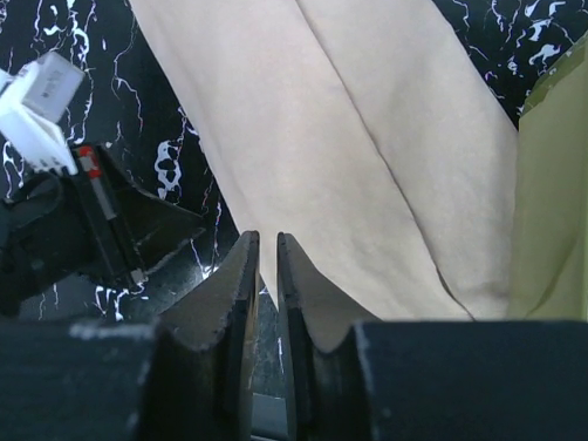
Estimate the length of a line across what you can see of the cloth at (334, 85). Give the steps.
Real size ≈ 22.0 cm
Endpoints: (204, 149), (451, 29)
Apparent size = √((451 - 204)² + (149 - 29)²) = 275 px
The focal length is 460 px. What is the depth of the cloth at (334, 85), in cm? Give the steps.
Distance from the camera = focal length × real size / apparent size = 460 × 22.0 / 275 = 36.8 cm
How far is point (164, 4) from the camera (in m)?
0.41
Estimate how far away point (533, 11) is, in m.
0.34
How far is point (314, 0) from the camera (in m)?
0.38
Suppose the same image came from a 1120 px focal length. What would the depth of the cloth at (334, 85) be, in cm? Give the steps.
Distance from the camera = focal length × real size / apparent size = 1120 × 22.0 / 275 = 89.6 cm
